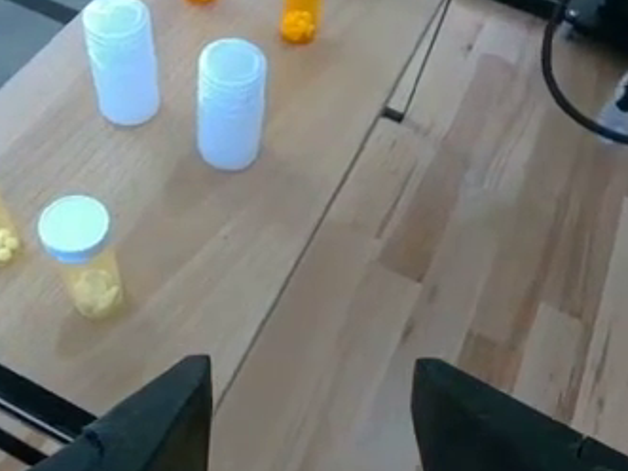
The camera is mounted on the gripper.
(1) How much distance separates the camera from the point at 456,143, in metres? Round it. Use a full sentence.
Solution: In this image, the depth of the point at 456,143 is roughly 0.57 metres.
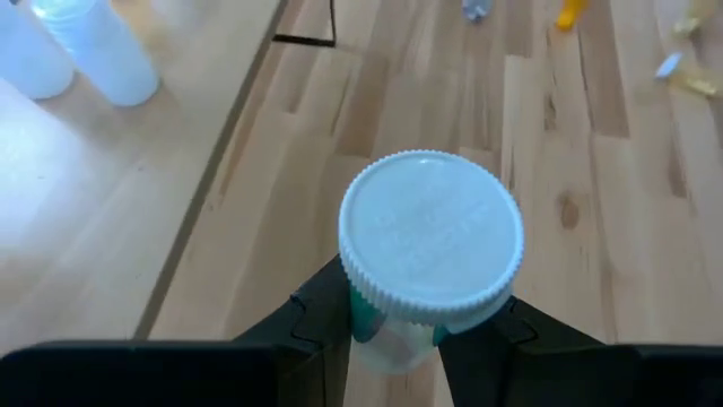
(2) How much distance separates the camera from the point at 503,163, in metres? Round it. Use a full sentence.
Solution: In this image, the depth of the point at 503,163 is roughly 0.37 metres.
